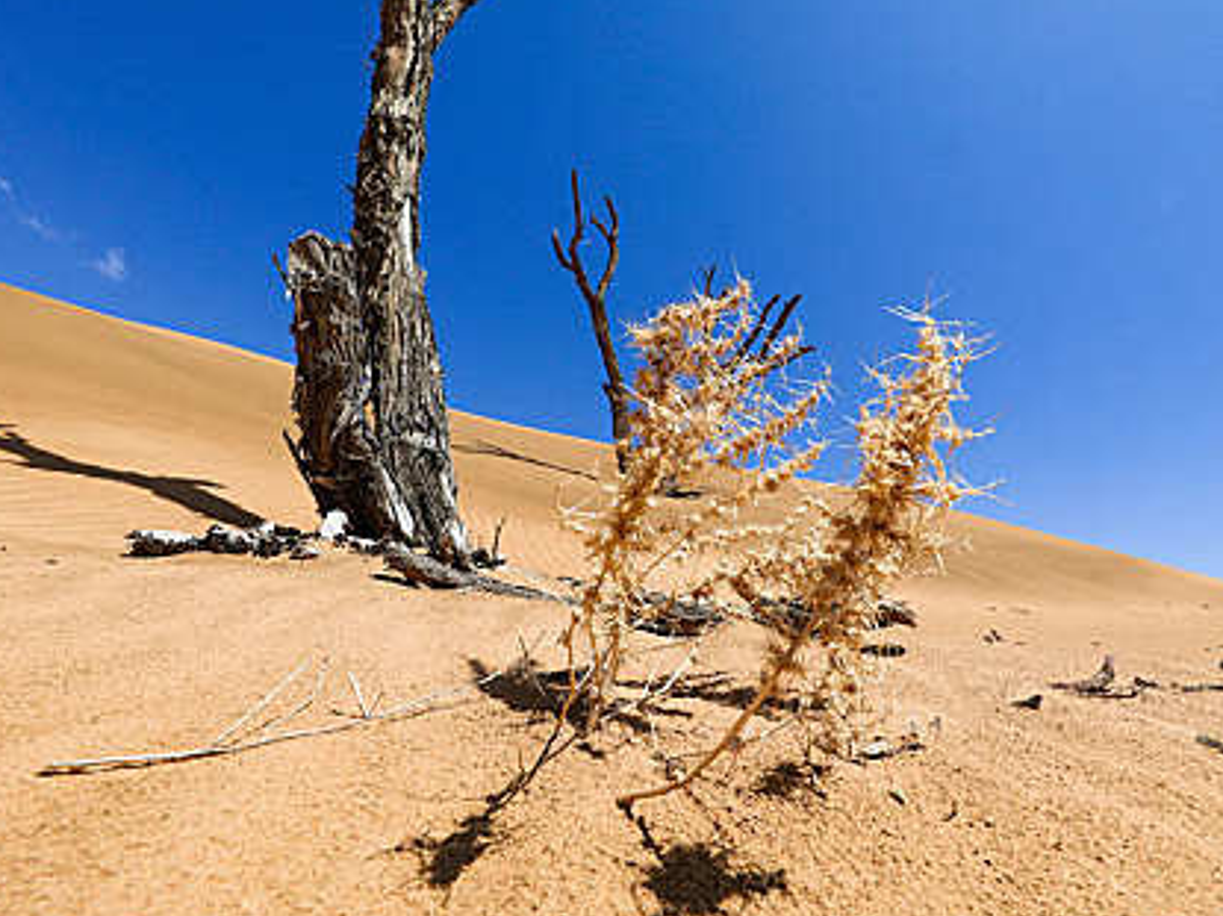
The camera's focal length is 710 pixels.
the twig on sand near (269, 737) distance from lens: 50 centimeters
